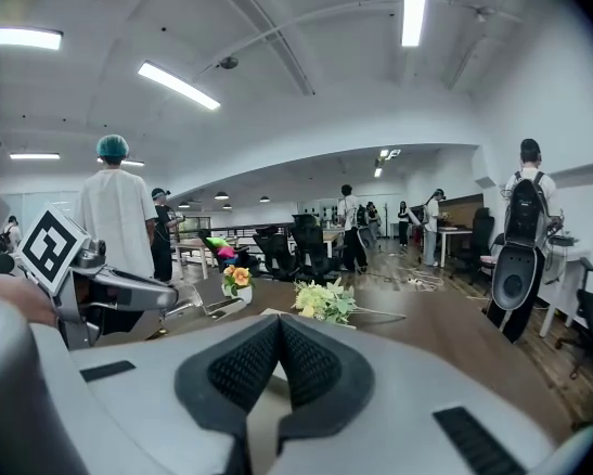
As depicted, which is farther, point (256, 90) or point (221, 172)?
point (221, 172)

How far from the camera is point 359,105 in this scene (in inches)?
86.16

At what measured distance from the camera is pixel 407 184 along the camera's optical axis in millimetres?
4395

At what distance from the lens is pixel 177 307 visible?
0.17 m

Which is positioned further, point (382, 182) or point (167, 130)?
point (382, 182)

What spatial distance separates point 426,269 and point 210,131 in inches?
219.25

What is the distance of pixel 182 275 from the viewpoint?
2941mm

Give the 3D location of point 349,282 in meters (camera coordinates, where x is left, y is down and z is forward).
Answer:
(-0.855, 0.718, 2.527)

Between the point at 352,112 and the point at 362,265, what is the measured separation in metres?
2.77

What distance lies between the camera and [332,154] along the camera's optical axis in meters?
2.57

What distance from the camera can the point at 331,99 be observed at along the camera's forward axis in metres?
2.33

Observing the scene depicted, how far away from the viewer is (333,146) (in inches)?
97.00

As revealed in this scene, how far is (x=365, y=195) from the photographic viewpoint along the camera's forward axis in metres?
4.93

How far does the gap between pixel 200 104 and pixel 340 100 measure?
267.3 cm

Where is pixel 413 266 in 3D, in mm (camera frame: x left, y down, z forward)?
(-2370, 577, 2934)

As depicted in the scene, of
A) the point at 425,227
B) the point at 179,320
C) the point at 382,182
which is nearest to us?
the point at 179,320

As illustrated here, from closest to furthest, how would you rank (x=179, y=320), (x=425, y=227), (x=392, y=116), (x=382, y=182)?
(x=179, y=320) < (x=392, y=116) < (x=425, y=227) < (x=382, y=182)

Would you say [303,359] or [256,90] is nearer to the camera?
[303,359]

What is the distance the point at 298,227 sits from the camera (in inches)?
78.92

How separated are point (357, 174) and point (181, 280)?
206.42 inches

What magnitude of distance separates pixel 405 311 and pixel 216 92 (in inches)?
150.32

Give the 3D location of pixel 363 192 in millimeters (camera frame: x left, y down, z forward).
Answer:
(-2140, -1417, 4933)

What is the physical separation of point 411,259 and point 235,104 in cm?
513.5
